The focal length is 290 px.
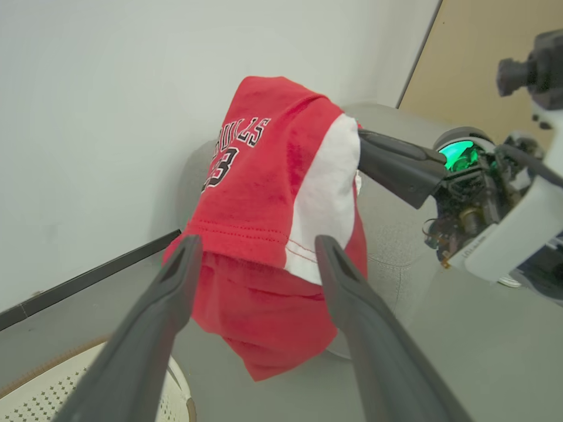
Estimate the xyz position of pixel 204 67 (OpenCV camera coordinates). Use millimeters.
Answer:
(-164, -309, 606)

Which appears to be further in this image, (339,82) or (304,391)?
(339,82)

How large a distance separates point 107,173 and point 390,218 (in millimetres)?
551

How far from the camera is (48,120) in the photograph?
43.4cm

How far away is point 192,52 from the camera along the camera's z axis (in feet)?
1.86

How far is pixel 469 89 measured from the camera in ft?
5.24

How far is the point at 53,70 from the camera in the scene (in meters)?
0.40

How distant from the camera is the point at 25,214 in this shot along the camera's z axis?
47.8 centimetres

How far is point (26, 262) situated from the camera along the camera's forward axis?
1.710 ft

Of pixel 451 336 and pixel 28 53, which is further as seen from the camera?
pixel 451 336

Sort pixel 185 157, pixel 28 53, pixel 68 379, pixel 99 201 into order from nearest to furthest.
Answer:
1. pixel 28 53
2. pixel 68 379
3. pixel 99 201
4. pixel 185 157

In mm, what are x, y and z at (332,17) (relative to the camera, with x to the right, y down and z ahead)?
(153, -580, 859)

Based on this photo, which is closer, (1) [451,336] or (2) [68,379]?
(2) [68,379]

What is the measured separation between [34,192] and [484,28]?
73.62 inches

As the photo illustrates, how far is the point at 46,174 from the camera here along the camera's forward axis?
472 millimetres

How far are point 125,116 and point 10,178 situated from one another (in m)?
0.21

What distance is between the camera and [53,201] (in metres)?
0.50

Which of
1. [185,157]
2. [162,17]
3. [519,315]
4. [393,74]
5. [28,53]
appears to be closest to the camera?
[28,53]

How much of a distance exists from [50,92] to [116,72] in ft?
0.36

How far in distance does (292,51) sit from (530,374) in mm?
1070

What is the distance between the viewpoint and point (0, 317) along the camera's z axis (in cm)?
52.8

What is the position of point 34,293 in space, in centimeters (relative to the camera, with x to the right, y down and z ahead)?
(-51.3, 17.3, 56.7)

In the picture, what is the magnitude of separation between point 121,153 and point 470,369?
96.2 cm
